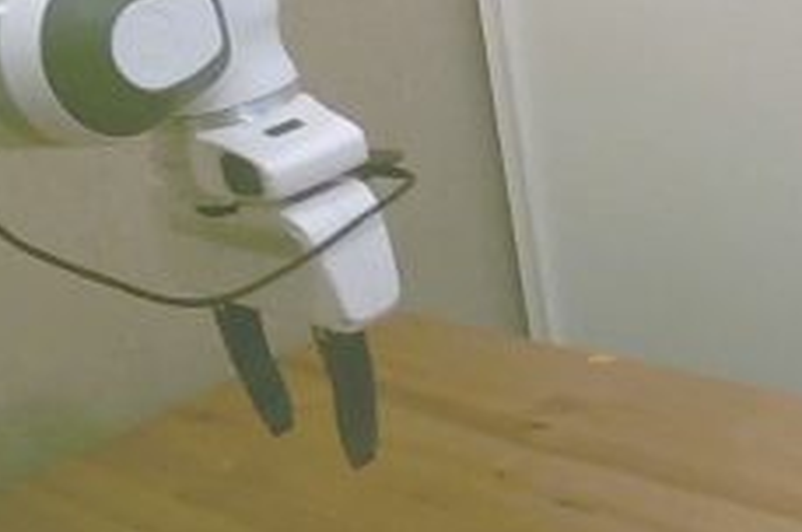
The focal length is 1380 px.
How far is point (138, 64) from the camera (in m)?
0.654
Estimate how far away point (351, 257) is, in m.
0.724
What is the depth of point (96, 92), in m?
0.642
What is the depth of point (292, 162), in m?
0.711
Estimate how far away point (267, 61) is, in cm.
74.9
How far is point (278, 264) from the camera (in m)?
0.760
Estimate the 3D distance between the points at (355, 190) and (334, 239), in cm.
3.1
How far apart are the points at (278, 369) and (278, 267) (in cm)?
12.2
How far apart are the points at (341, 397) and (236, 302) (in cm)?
10.4
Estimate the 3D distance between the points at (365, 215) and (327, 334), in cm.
7.9
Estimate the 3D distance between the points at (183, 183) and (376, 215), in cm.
10.9
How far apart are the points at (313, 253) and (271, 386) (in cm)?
17.4
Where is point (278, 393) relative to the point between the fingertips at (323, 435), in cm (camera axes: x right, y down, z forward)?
-3.3, -2.2, 2.3
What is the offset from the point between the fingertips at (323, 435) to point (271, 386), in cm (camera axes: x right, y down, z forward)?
-3.6, -2.7, 1.9
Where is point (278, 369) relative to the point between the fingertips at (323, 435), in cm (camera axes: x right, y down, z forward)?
-3.2, -3.7, 2.2
